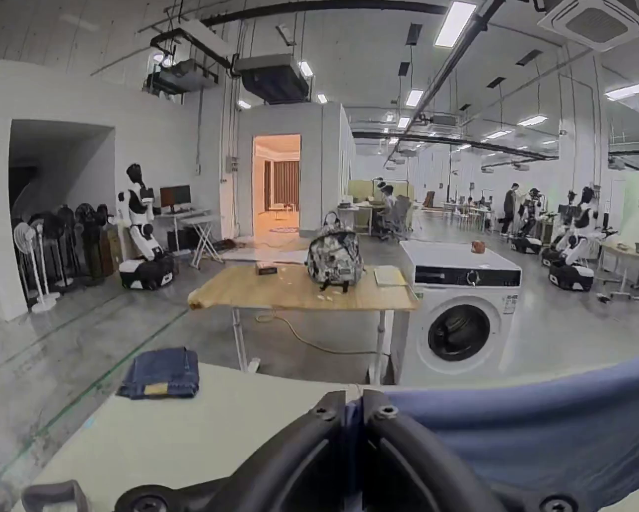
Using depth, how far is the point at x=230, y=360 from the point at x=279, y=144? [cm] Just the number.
558.7
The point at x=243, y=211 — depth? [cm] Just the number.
635.0
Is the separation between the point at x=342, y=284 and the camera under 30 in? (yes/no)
no
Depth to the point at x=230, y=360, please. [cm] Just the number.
187.2
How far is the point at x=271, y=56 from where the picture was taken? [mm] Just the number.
4144
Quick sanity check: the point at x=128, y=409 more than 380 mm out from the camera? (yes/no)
yes
